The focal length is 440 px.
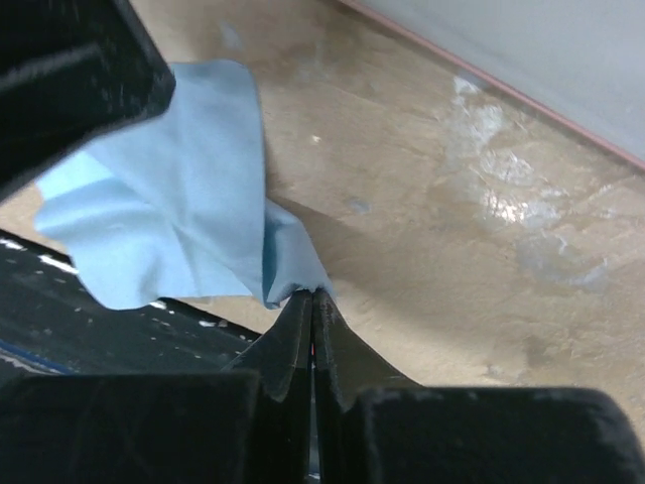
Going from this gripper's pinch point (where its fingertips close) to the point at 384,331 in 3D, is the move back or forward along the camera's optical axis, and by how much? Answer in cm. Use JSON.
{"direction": "forward", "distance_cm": 3.1}

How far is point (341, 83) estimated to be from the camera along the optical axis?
14.1cm

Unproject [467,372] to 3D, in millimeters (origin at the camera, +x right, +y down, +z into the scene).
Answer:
(60, 54, 181)

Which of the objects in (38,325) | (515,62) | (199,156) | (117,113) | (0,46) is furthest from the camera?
(38,325)

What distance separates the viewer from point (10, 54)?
0.240 feet

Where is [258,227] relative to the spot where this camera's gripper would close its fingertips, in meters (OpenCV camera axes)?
(-0.018, -0.033, 0.004)

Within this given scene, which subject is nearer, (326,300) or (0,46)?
(0,46)

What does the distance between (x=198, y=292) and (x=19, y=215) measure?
0.274ft

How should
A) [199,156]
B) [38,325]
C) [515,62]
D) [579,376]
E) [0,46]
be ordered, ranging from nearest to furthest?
[0,46]
[515,62]
[199,156]
[579,376]
[38,325]

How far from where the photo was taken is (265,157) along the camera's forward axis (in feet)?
0.509

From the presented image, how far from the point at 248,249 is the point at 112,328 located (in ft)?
0.298

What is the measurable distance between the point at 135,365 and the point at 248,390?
0.194 meters

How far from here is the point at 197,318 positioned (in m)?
0.188

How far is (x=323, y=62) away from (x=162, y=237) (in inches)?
3.50

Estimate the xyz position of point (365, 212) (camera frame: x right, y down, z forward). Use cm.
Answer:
(1.5, -1.1, 15.8)

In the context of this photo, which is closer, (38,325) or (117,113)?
(117,113)

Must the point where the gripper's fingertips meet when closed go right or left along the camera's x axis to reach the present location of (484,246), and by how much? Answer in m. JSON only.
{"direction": "right", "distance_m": 0.062}

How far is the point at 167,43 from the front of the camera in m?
0.143

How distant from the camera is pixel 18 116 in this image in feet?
0.271

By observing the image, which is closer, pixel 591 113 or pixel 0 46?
pixel 0 46

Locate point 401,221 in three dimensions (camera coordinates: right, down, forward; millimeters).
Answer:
(28, -7, 157)

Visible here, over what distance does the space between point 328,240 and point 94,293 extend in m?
0.103

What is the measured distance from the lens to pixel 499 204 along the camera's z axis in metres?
0.149

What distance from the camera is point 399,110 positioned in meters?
0.142

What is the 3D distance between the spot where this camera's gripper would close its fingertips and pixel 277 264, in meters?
0.023

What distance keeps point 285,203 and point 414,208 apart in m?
0.046

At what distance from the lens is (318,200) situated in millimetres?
159
